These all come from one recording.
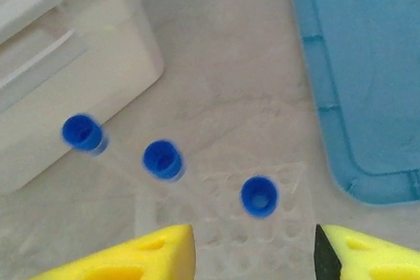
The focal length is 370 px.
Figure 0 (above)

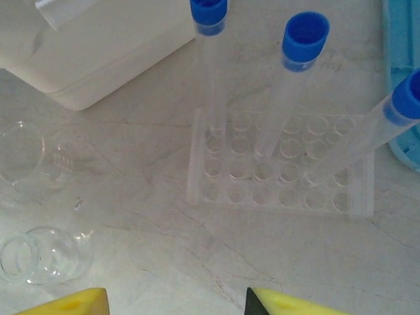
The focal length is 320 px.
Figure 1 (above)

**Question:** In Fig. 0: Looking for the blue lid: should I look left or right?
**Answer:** left

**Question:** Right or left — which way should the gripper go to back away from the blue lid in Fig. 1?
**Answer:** left

